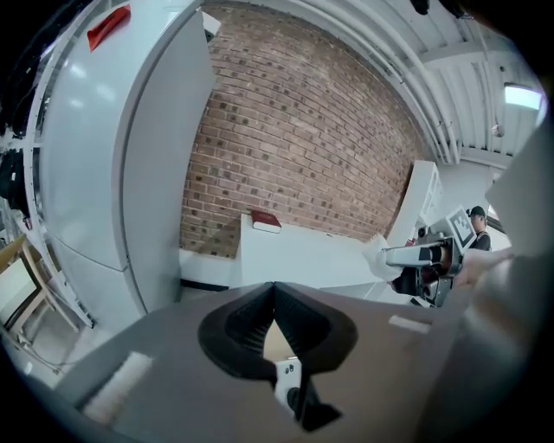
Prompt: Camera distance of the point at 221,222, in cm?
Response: Roughly 87.3 cm

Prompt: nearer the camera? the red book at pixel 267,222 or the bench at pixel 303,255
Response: The bench

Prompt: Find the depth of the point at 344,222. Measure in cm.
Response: Roughly 114.3 cm

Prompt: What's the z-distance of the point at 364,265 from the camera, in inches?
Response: Roughly 28.4 in

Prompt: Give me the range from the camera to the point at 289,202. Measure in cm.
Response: Roughly 93.7 cm

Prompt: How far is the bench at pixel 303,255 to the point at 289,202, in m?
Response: Roughly 0.449 m

